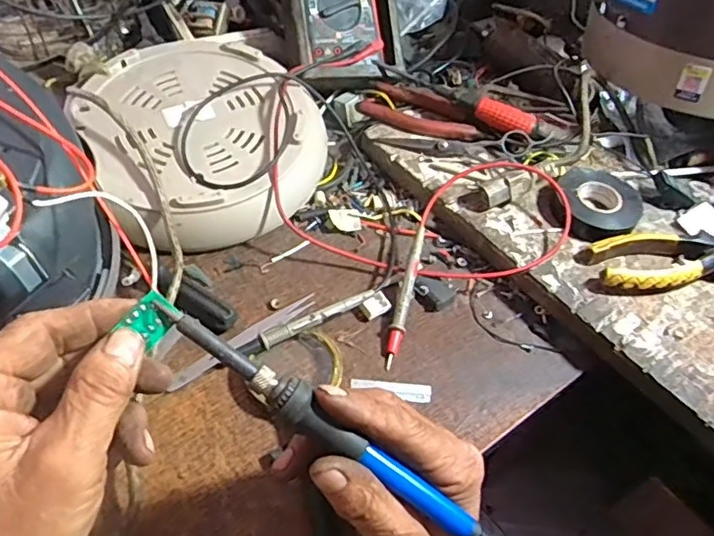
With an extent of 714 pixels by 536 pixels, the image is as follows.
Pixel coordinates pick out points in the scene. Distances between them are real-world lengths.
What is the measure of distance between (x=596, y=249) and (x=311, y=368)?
0.243 metres

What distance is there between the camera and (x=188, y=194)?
446 mm

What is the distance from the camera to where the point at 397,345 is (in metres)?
0.432

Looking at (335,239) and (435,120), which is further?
(435,120)

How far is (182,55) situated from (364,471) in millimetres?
421

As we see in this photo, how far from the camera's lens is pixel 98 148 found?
1.523ft

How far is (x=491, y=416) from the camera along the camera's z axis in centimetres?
41.1

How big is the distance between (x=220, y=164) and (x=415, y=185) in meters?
0.170

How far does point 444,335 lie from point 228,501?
196mm

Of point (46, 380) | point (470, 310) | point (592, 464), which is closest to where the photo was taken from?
point (46, 380)

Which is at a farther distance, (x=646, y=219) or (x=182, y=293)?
(x=646, y=219)

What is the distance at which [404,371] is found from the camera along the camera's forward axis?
42.5 cm

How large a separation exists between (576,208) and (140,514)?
0.392 metres

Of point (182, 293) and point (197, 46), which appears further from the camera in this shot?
point (197, 46)

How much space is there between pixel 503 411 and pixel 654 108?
352 millimetres

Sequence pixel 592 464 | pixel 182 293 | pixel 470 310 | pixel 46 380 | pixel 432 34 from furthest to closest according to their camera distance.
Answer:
pixel 592 464 → pixel 432 34 → pixel 470 310 → pixel 182 293 → pixel 46 380

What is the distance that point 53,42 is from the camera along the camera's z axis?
24.14 inches

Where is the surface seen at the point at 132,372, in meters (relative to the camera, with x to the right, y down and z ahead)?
(-0.099, 0.046, 0.258)

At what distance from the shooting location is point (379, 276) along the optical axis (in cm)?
47.7

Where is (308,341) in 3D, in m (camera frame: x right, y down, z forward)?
(-0.035, 0.053, 0.422)

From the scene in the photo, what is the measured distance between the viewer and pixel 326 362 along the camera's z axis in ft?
1.365

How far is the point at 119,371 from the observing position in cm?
25.2

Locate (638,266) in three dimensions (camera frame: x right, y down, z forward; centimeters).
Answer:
(23.4, -0.2, 47.5)
